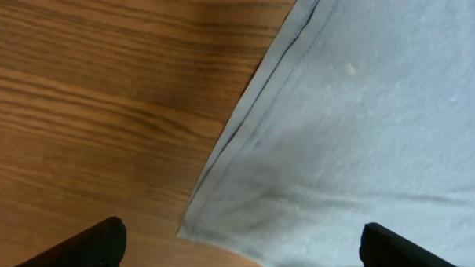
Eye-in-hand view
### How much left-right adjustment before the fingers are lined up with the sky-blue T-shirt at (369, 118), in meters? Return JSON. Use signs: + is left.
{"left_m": -0.077}

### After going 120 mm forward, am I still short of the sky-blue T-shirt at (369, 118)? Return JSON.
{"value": false}

